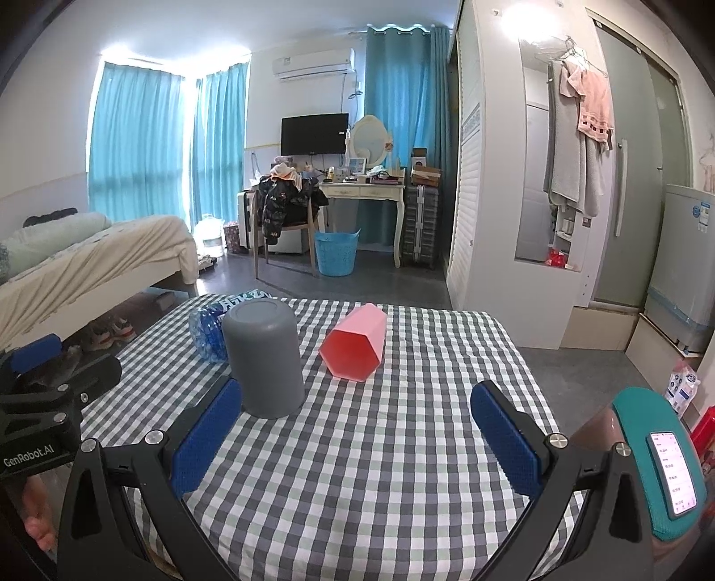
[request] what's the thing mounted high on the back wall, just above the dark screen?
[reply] an air conditioner
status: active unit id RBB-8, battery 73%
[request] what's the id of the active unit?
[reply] the active unit's id is RBB-8.
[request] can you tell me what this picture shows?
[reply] a bedroom seen from behind gripper jaws, with a checked cloth in front holding a grey container and a pink one, plus a bed, a desk and curtains further back.
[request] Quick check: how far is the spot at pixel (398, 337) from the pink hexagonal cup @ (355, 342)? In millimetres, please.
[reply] 114 millimetres
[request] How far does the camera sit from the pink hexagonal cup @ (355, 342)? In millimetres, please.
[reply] 285 millimetres
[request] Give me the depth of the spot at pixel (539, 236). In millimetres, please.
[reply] 1038 millimetres
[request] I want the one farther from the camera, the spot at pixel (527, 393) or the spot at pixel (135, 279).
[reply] The spot at pixel (135, 279)
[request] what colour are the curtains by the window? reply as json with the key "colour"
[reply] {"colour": "teal"}
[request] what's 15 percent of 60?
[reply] it's 9
